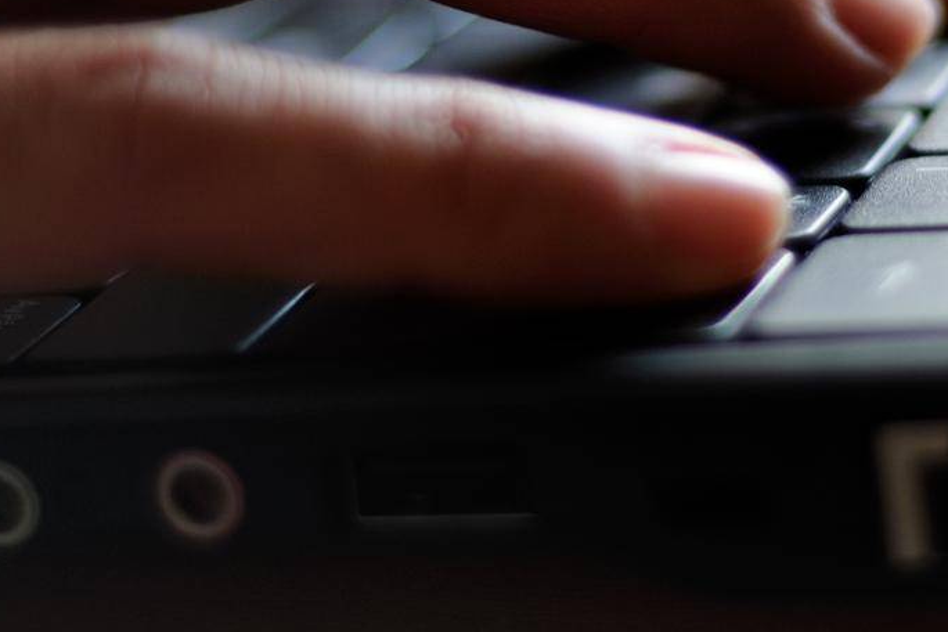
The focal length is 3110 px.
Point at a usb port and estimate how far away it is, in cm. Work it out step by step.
Location: (442, 487)
Edges: (353, 484), (526, 487)
Apparent size = sqrt((526 - 353)^2 + (487 - 484)^2) = 173 px
True size: about 1.2 cm
Depth = focal length * true size / apparent size = 3110 * 1.2 / 173 = 21.6 cm
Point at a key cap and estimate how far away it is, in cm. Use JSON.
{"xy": [900, 282], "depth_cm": 22.2}
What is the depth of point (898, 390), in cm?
21.1
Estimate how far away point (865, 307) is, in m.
0.219
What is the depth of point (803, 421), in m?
0.213
